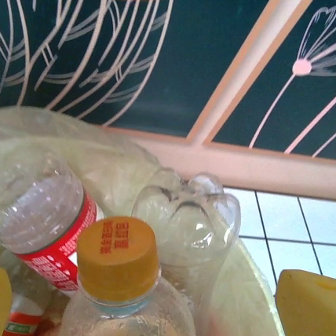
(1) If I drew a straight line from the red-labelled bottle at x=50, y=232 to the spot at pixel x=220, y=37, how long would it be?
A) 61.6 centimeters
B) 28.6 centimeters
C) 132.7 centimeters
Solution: B)
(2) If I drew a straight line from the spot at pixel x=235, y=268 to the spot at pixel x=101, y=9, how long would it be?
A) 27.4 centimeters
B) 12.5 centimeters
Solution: A)
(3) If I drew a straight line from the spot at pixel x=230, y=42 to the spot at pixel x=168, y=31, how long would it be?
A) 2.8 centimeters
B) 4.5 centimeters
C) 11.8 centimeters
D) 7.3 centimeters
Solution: D)
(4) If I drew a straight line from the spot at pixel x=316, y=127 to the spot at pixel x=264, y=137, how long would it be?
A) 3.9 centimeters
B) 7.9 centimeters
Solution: B)
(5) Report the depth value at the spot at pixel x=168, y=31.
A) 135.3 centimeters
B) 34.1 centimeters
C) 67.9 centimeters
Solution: B)
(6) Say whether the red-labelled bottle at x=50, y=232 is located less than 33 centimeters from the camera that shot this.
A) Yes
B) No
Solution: A)
